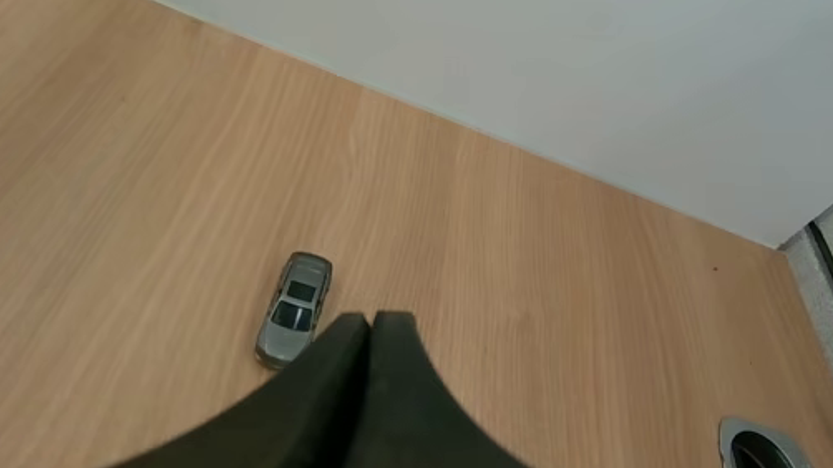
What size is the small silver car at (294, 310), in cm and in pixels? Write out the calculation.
True size ≈ 6.2 cm
Opposite edges: (272, 368), (316, 256)
Size in the image = √((316 - 272)² + (368 - 256)²) = 120 px
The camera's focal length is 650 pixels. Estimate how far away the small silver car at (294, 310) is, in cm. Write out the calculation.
Depth = focal length × true size / size in the image = 650 × 6.2 / 120 = 33.6 cm
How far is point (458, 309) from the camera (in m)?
0.394
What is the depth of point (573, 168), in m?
0.539
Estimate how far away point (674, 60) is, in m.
0.461
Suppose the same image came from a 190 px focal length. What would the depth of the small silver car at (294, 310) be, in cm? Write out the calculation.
Depth = focal length × true size / size in the image = 190 × 6.2 / 120 = 9.8 cm
